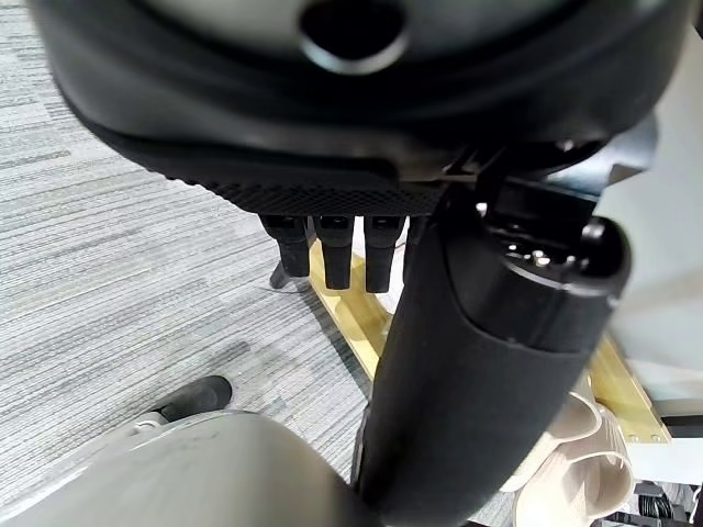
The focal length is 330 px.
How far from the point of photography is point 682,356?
1.366 ft

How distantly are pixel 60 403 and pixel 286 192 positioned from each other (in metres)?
0.615

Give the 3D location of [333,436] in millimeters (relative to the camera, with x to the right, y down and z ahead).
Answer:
(-62, 298, 619)

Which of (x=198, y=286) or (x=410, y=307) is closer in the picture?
(x=410, y=307)

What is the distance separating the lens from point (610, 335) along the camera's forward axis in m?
0.475

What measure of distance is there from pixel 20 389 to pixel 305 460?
622mm

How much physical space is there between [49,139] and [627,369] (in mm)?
980

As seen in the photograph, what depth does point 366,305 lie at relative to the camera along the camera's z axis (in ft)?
2.061

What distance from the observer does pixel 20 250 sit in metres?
0.509

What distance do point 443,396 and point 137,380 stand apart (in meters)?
0.610

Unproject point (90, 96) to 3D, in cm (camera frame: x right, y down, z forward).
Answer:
(-4.5, -2.9, 5.4)

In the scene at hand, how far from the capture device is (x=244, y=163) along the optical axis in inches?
2.49

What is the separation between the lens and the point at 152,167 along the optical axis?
2.57 inches

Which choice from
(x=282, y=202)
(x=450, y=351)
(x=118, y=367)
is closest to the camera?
(x=450, y=351)

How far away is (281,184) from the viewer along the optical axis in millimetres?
77

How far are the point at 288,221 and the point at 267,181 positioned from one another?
61 mm

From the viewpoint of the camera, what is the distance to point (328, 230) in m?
0.137

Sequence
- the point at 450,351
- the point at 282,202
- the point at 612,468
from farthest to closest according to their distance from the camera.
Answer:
the point at 612,468 → the point at 282,202 → the point at 450,351

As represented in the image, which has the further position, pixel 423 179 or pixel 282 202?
pixel 282 202

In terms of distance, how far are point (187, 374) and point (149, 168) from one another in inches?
22.70

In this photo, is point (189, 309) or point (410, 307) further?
point (189, 309)

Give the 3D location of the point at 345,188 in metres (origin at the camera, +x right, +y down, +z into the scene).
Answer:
(-0.005, -0.020, 0.074)

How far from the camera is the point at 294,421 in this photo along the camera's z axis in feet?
1.965
